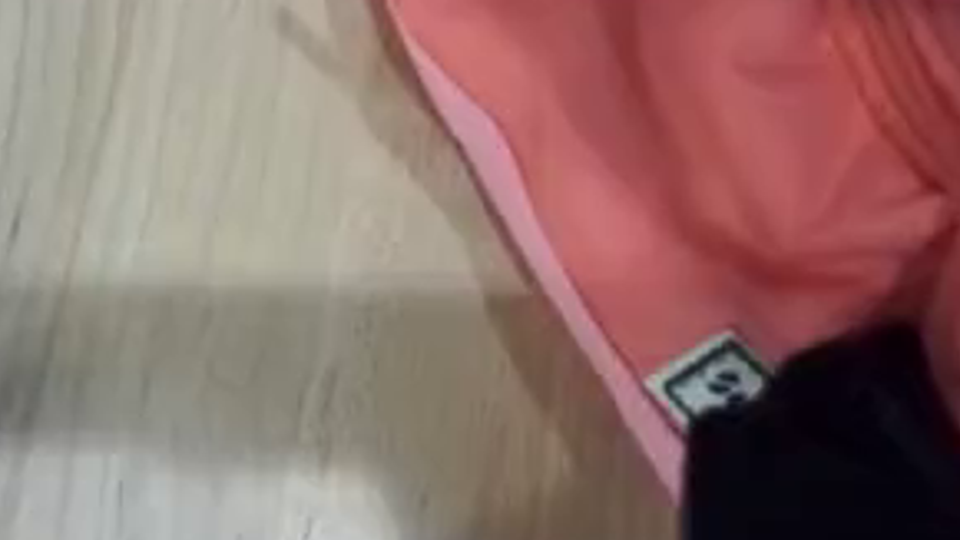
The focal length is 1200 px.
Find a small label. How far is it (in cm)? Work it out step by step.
Position in the image: (716, 376)
Edge pixels: (667, 409), (751, 356)
Size in the image = sqrt((751 - 667)**2 + (409 - 356)**2) = 99 px
True size ~ 1.6 cm
Depth = focal length * true size / size in the image = 1200 * 1.6 / 99 = 19.4 cm
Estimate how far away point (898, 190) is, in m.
0.188
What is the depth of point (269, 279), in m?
0.232
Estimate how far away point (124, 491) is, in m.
0.220
